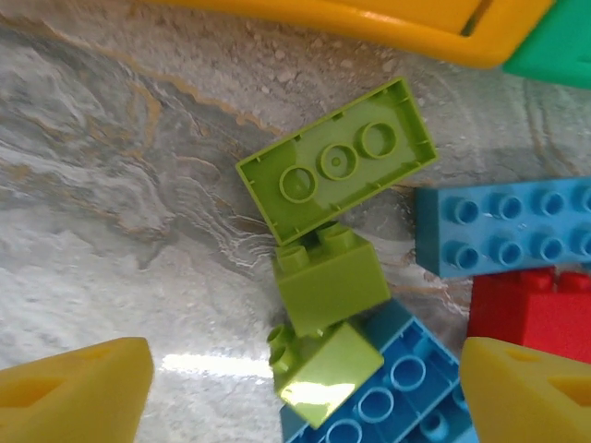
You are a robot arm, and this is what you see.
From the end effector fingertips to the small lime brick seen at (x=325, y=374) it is 2.4 cm.
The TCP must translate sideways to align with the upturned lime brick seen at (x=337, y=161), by 1.1 cm right.
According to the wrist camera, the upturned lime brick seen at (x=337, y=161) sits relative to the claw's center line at 3.6 cm up.
